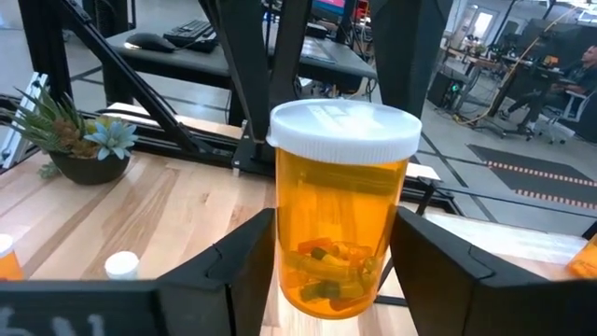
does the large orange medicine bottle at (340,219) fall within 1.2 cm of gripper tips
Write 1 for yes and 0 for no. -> 0
